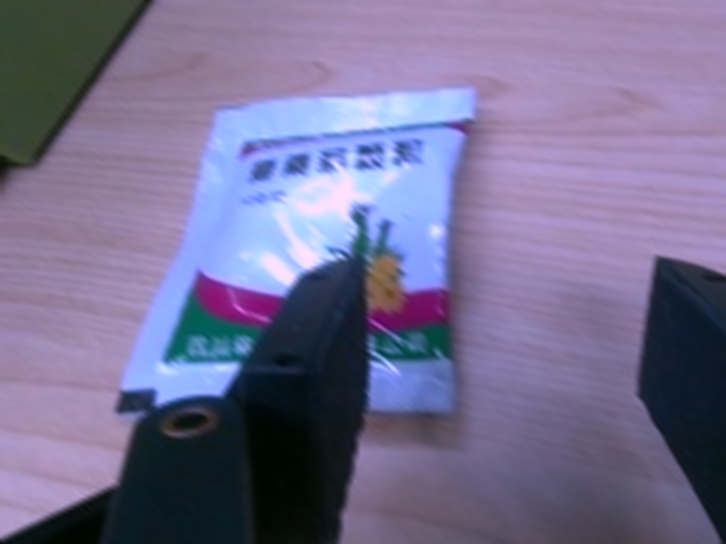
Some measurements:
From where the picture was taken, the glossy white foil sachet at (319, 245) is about 13.8 cm away.
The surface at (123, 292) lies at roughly 15.7 cm from the camera.
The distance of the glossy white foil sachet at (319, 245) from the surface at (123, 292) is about 5.1 cm.
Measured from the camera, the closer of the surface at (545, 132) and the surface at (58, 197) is the surface at (545, 132).
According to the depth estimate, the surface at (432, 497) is 11.5 cm from the camera.
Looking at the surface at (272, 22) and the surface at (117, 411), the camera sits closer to the surface at (117, 411).
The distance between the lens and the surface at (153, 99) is 19.5 cm.
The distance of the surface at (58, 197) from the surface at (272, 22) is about 8.1 cm.
